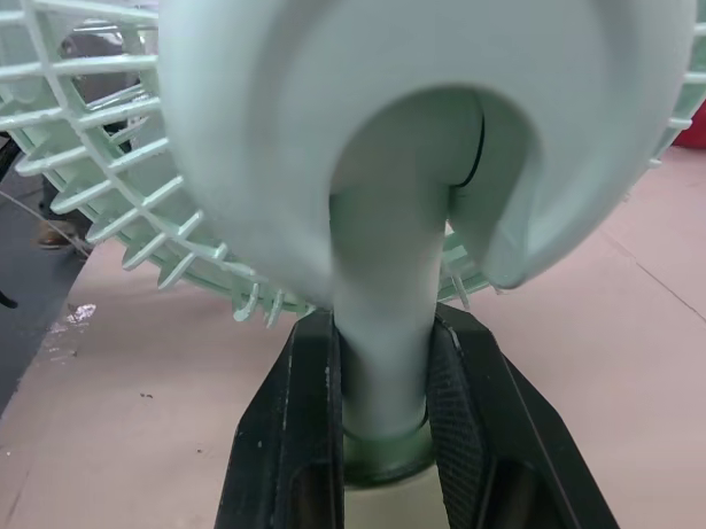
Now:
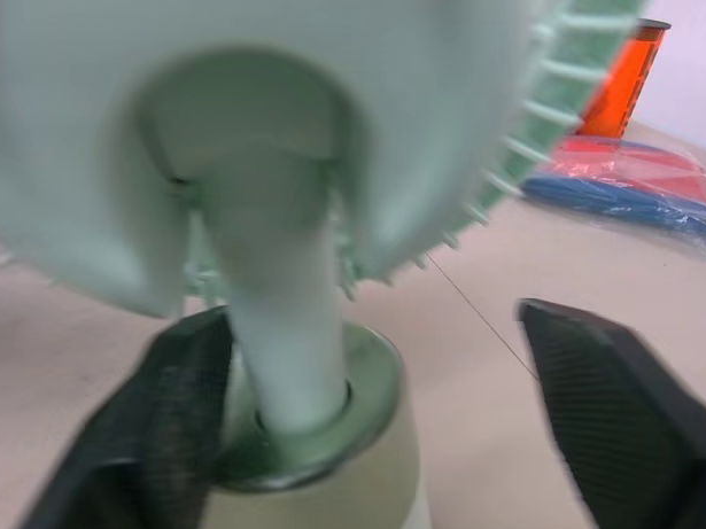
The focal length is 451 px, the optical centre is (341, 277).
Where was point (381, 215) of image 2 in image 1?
moved
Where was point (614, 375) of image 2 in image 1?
on the gripper
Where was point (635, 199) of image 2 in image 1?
out of view
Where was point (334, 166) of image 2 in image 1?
moved
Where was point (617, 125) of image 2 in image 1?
out of view
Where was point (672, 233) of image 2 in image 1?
out of view
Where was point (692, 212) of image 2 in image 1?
out of view
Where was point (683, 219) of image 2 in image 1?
out of view
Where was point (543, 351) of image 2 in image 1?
on the gripper
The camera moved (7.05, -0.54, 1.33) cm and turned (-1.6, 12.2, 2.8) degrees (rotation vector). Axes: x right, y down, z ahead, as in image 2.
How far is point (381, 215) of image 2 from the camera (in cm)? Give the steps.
Match in image 1: it moved, so can't triangulate
Depth by eye ≈ 6.2 cm
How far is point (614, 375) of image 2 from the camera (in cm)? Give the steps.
Match in image 1: it moves with the camera, so can't triangulate
Depth by eye ≈ 6.7 cm
